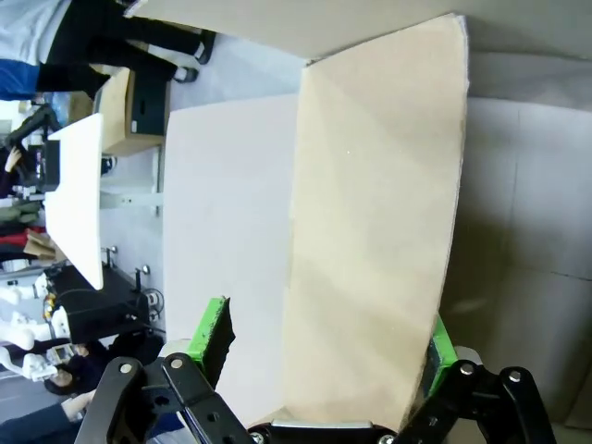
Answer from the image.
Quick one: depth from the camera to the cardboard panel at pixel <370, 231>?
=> Roughly 169 mm.
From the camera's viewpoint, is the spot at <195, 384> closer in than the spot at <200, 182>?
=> yes
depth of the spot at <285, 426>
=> Estimated at 81 mm.
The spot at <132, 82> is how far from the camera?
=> It's roughly 2104 mm from the lens.
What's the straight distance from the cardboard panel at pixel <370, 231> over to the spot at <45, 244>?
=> ~6077 mm
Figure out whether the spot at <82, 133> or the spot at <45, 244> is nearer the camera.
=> The spot at <82, 133>, by the look of it.
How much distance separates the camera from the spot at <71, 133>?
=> The camera is 1277 mm from the spot at <71, 133>.
